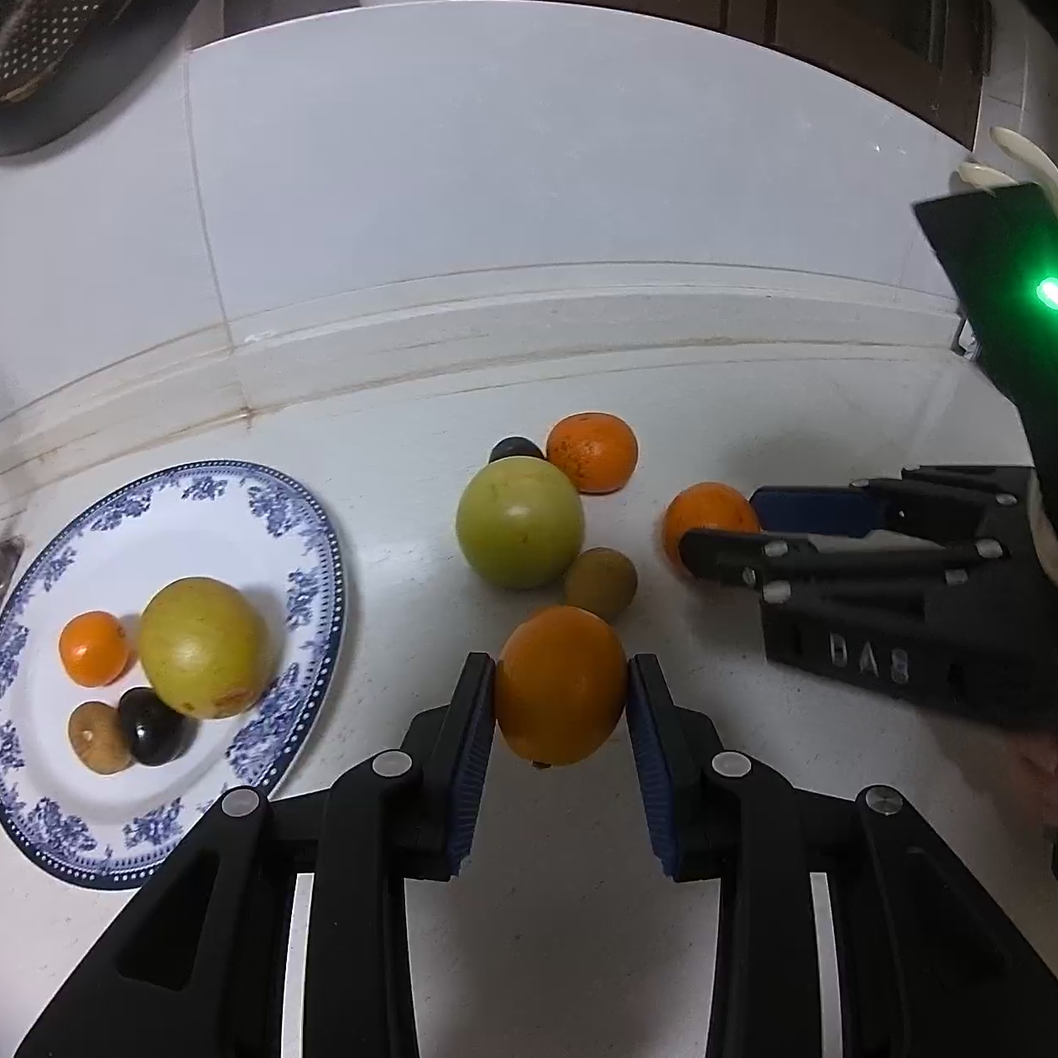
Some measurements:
> If you covered the half of the photo that does show the part of the blue-and-white plate at (247,525), which half would stay visible, left or right?
right
> The blue-and-white plate at (247,525) would vanish from the frame earliest under a pan in which direction, left or right?
right
